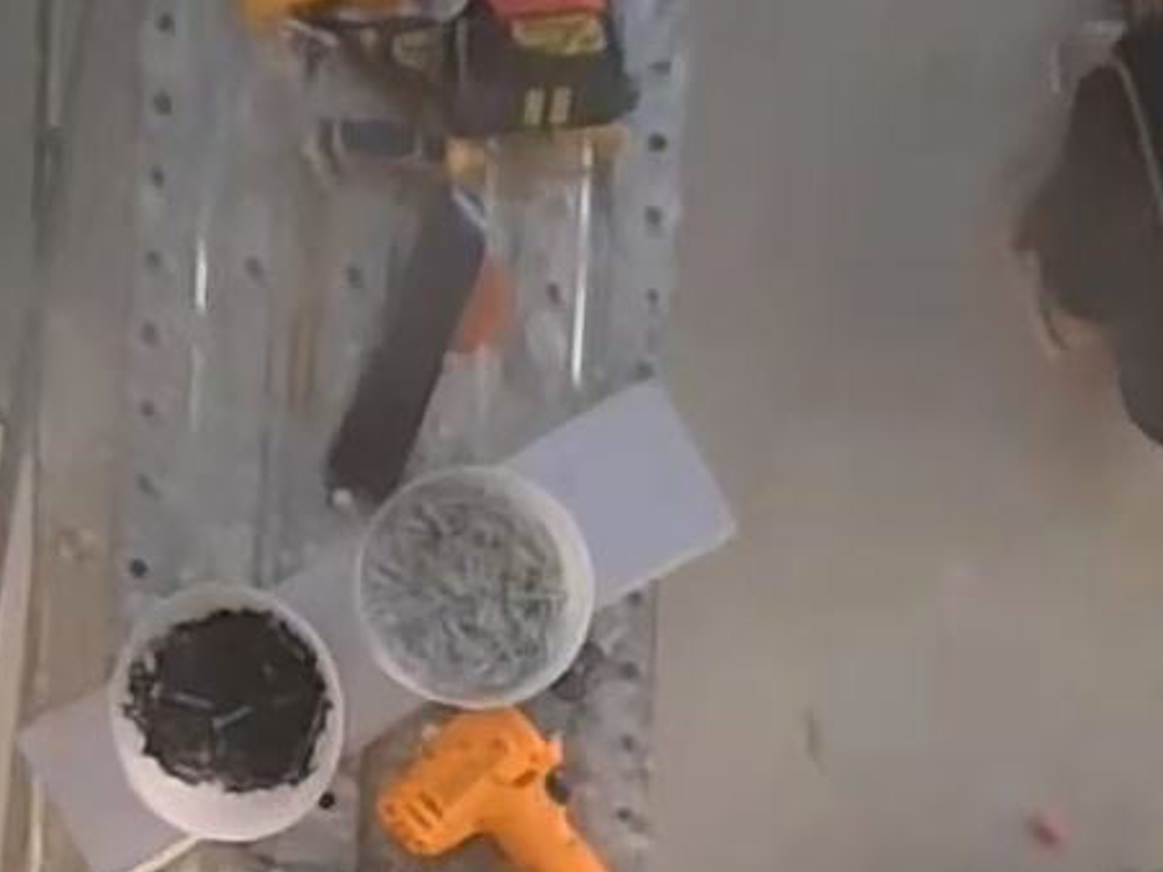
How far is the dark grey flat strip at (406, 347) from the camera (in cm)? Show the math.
Endpoints: (465, 198), (349, 504)
Actual span ≈ 21.8 cm
Apparent span = sqrt((465 - 349)^2 + (504 - 198)^2) = 327 px
Focal length ≈ 1800 px
Depth = focal length * actual span / apparent span = 1800 * 21.8 / 327 = 120.0 cm
